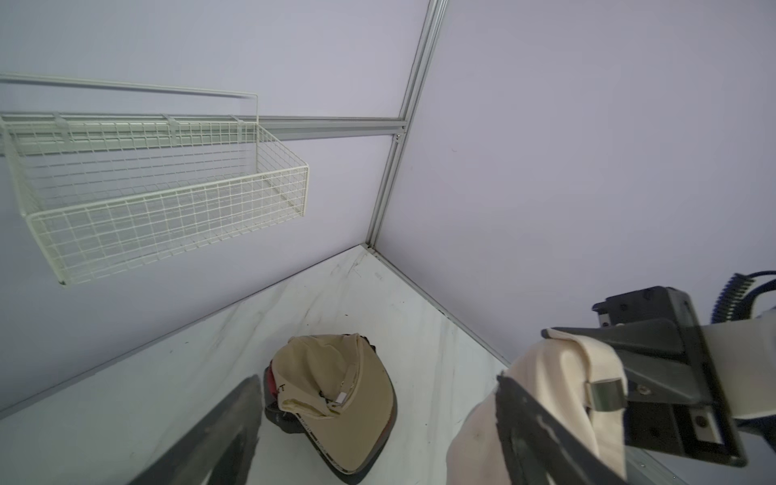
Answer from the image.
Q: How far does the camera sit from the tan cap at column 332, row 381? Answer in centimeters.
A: The tan cap at column 332, row 381 sits about 50.7 cm away.
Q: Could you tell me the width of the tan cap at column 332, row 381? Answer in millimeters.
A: 226 mm wide.
